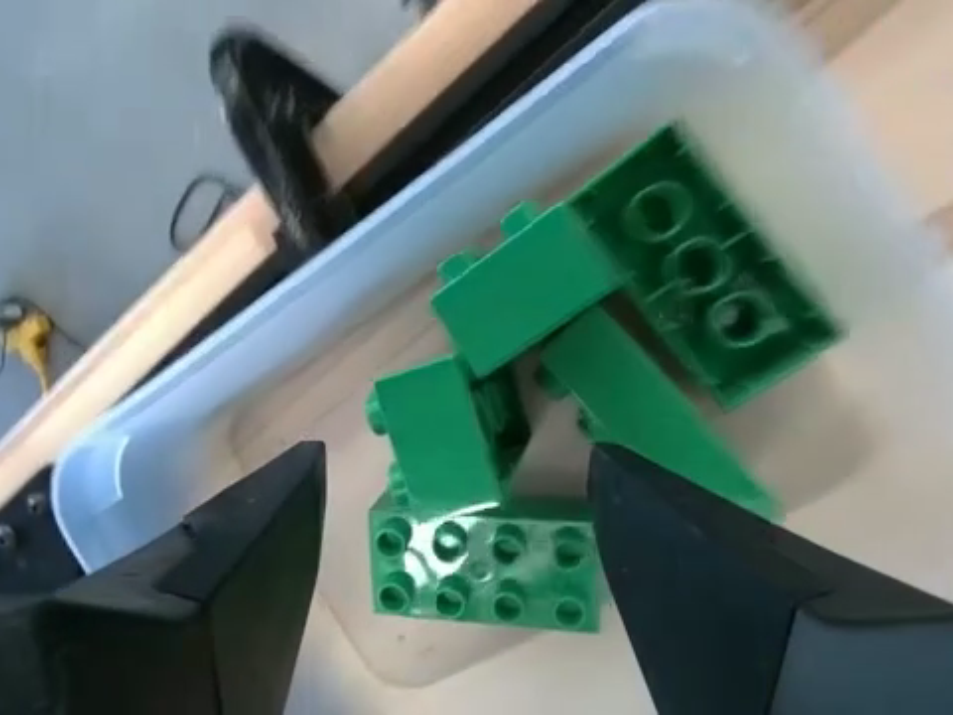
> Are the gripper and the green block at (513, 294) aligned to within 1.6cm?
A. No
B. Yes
A
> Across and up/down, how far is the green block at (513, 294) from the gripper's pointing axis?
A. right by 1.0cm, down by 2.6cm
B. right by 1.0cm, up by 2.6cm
B
